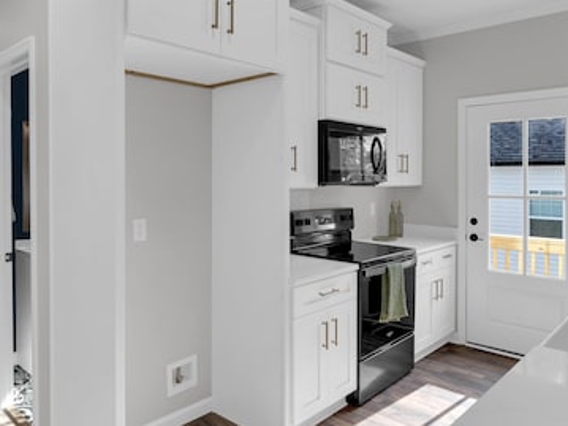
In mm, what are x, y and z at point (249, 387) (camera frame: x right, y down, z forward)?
(-194, 952, 2781)

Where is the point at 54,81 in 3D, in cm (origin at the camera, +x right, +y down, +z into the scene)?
(-104, -60, 218)

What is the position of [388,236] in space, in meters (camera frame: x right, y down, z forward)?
(0.90, 0.20, 4.29)

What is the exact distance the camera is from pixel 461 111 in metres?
4.06

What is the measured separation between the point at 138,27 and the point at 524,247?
3.26 meters

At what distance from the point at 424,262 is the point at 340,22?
1.85 meters

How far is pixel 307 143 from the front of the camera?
3120 mm

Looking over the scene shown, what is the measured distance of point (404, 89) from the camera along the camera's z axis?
4.03m

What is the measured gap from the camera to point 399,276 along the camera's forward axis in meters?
3.29

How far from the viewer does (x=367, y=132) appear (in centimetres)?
354

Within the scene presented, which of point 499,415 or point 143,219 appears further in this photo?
point 143,219

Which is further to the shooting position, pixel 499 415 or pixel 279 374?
pixel 279 374

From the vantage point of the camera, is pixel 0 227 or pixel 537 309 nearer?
pixel 0 227

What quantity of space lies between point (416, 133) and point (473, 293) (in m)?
1.40

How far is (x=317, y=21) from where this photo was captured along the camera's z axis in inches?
121

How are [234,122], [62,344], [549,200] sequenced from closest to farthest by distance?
1. [62,344]
2. [234,122]
3. [549,200]

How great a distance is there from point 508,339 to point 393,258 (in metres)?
1.39

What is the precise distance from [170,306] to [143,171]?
0.76m

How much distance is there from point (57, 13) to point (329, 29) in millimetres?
1673

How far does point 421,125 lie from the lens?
4299 millimetres

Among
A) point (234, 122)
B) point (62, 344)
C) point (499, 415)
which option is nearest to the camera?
point (499, 415)

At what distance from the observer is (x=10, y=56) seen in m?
2.49

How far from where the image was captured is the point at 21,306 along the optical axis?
3558 millimetres
